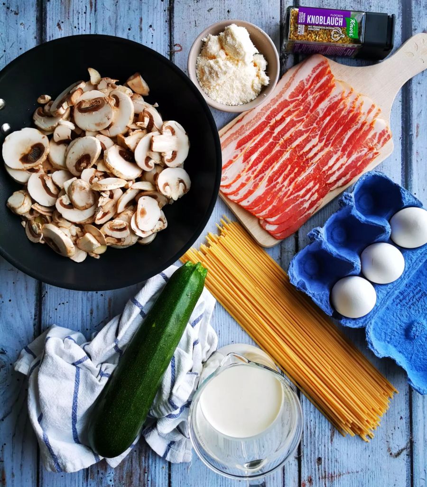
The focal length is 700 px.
<question>Tell me if the spice jar would slide into a 2.5 centimetres opening without touching the sides.
A) No
B) Yes</question>
<answer>A) No</answer>
<question>What's the overall length of the spice jar?
A) 19.3 centimetres
B) 10.7 centimetres</question>
<answer>B) 10.7 centimetres</answer>
<question>Before I do anything, I need to know how wide the dry spaghetti bundle is.
A) 18.1 centimetres
B) 10.9 centimetres
C) 6.5 centimetres</question>
<answer>C) 6.5 centimetres</answer>
<question>Between the green zucchini and the dry spaghetti bundle, which object is physically bigger?
A) the dry spaghetti bundle
B) the green zucchini</question>
<answer>A) the dry spaghetti bundle</answer>
